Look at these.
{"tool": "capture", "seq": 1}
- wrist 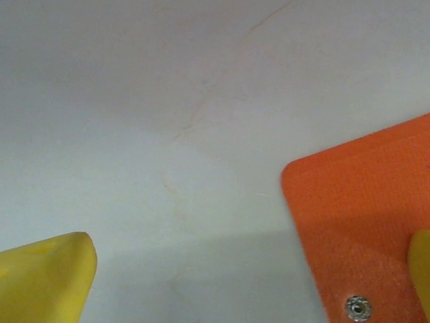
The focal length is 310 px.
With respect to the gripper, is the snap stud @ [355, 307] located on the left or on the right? right
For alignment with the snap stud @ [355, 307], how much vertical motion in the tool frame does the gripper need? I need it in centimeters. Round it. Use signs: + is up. -3
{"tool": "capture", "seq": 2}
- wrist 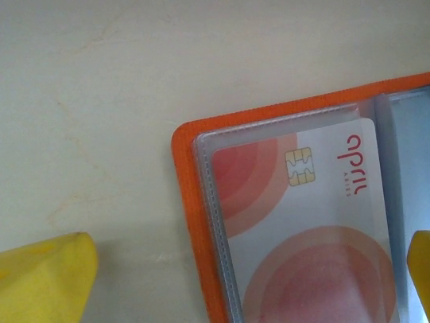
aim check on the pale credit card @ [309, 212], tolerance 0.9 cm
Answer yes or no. No
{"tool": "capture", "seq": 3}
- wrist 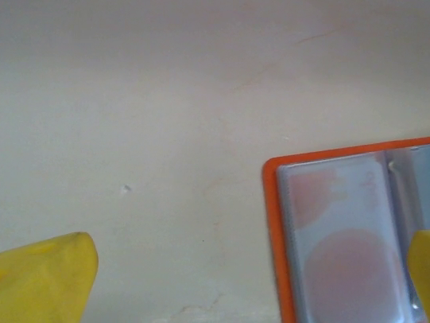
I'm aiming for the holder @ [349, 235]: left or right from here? right
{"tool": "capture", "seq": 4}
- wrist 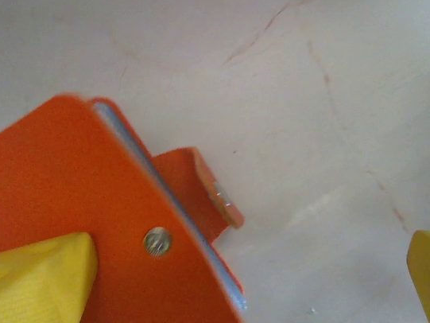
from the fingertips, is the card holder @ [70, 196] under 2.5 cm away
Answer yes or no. No
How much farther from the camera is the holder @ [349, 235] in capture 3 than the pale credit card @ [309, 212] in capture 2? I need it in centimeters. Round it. 6
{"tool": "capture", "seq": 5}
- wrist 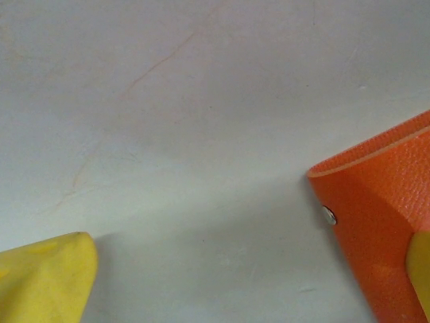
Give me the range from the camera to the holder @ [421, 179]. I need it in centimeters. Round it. 9
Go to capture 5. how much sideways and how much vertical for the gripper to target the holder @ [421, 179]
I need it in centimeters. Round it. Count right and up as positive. +5, +2
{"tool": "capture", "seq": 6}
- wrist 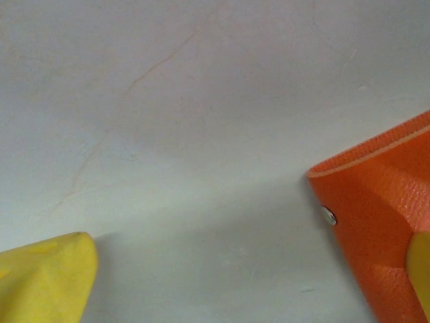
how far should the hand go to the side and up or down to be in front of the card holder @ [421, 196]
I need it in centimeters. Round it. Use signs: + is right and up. +5, +2
